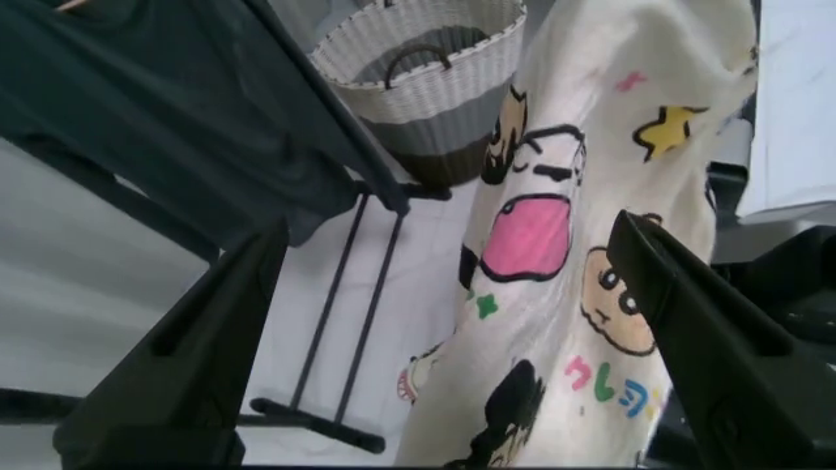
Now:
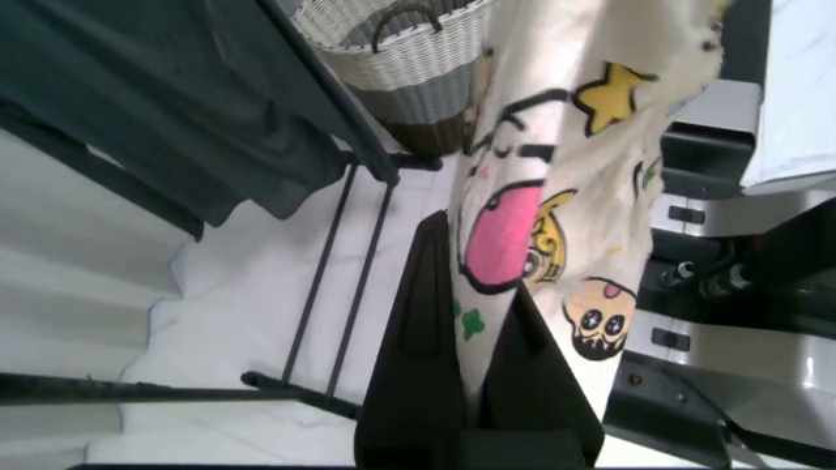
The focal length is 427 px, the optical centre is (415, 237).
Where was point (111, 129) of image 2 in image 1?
[139, 160]
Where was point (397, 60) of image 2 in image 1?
[409, 95]
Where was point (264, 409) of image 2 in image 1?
[272, 435]
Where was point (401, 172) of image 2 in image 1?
[411, 202]
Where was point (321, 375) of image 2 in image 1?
[330, 402]
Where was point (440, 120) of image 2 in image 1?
[450, 152]
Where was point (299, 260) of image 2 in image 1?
[310, 287]
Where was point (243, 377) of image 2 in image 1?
[252, 403]
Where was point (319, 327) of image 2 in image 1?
[328, 353]
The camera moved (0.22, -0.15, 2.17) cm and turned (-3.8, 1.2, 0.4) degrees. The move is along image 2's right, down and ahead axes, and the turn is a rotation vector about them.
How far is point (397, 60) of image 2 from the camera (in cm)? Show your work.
Match in image 1: (409, 95)
Lens distortion: small
With the camera's turn undone = (409, 95) rotated by (3.8, -1.2, -0.4) degrees = (399, 63)
Shift in y = 63 − 60 = 3 px, too small to triangulate
Depth by eye ≈ 91.2 cm
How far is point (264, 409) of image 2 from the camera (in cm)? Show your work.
Match in image 1: (272, 435)
Lens distortion: small
With the camera's turn undone = (272, 435) rotated by (3.8, -1.2, -0.4) degrees = (267, 404)
Shift in y = 404 − 409 = -5 px, too small to triangulate
Depth by eye ≈ 115.4 cm
